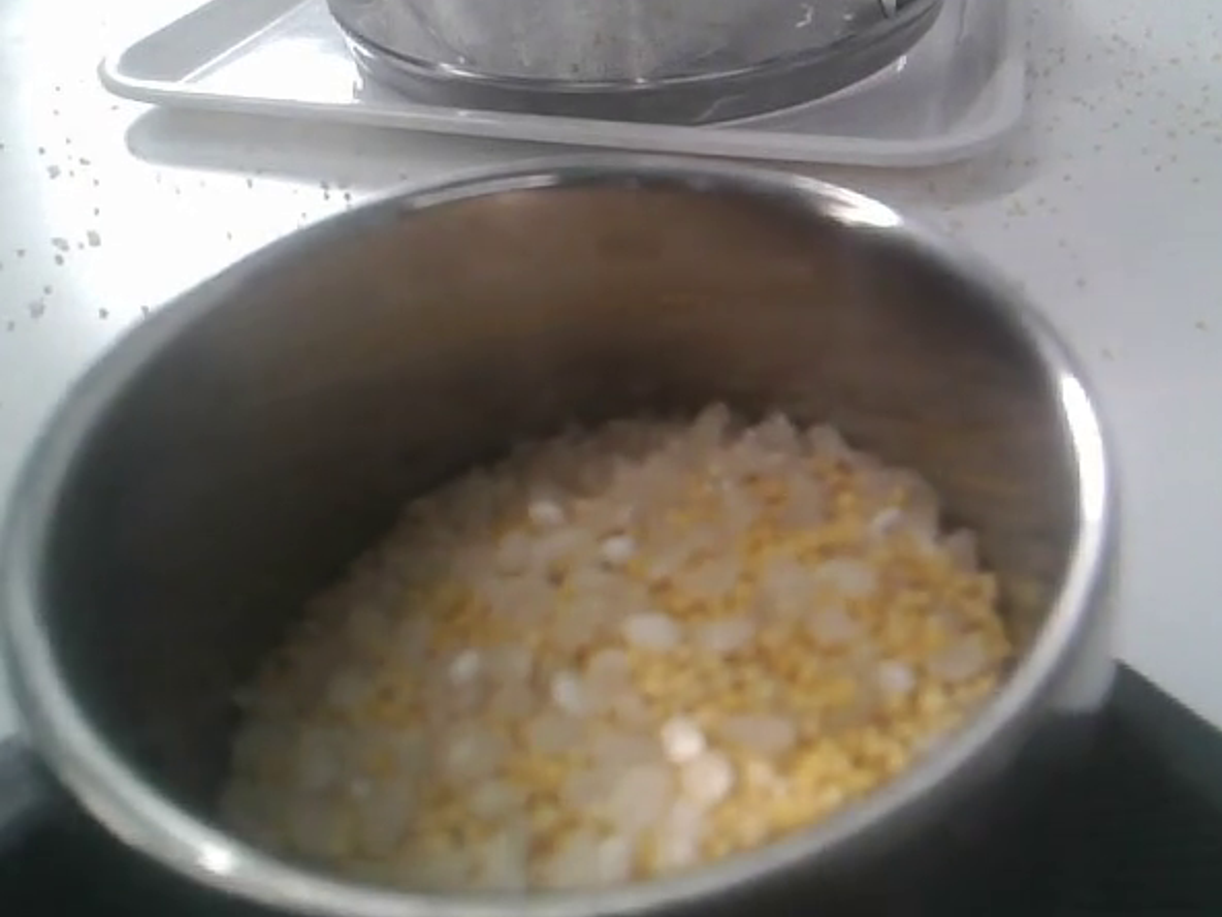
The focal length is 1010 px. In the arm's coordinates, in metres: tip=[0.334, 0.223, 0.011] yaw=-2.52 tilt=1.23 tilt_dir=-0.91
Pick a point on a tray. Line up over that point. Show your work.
Tray: at (263, 48)
Going straight down, the gripper lands at: (662, 753)
Offset right in the image ≈ -0.129 m
Offset up in the image ≈ 0.267 m
Image right, in the arm's axes = (cos(yaw), sin(yaw)) = (cos(-2.52), sin(-2.52)) = (-0.813, -0.582)
Image up, in the arm's axes = (-sin(yaw), cos(yaw)) = (0.582, -0.813)
Move = offset right × image right + offset up × image up = -0.129 × (-0.813, -0.582) + 0.267 × (0.582, -0.813) = (0.260, -0.142) m
Target = tip + move = (0.334, 0.223) + (0.260, -0.142) = (0.594, 0.081) m
Distance to move = √(0.260² + (-0.142)²) = 0.296 m
Lined up already (within 0.02 m)? 0.296 ≥ 0.02, so no
